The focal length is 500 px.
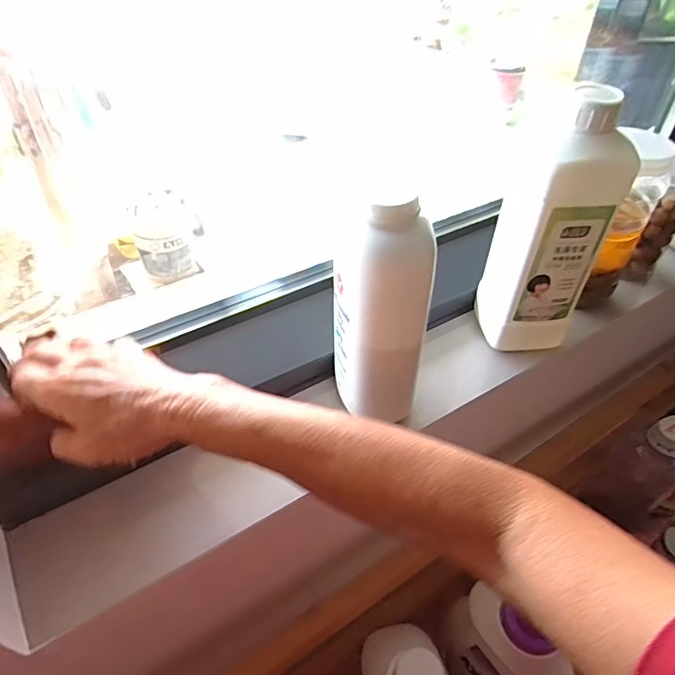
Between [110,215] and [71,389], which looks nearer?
[71,389]

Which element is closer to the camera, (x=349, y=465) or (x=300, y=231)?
(x=349, y=465)

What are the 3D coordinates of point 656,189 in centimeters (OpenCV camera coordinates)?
(30.4, -14.1, 48.6)

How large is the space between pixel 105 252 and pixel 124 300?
250mm

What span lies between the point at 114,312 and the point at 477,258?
2345 mm

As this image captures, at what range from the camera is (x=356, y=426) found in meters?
0.28

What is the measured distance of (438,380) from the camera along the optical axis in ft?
2.08

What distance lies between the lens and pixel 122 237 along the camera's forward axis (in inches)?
101.82

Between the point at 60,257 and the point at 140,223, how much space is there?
1.391 ft

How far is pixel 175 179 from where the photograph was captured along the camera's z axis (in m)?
2.44

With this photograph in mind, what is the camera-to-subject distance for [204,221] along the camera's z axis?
250.0 centimetres

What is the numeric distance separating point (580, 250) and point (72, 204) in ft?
8.31

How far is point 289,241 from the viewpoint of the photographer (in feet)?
7.70

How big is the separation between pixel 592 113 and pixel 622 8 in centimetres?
59.9

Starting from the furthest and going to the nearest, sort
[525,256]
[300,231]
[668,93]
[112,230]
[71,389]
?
1. [112,230]
2. [300,231]
3. [668,93]
4. [525,256]
5. [71,389]

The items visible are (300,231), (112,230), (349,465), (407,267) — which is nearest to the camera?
(349,465)

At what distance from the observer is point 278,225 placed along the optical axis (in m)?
2.38

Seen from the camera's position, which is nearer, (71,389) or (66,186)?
(71,389)

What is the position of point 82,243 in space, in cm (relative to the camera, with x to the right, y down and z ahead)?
(-125.3, -45.7, 253.3)

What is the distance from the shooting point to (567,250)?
42.9 centimetres

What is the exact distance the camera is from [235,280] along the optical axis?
241.6 cm

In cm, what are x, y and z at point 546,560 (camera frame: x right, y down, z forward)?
(9.4, 10.0, 22.0)

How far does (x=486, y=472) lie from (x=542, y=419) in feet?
1.85
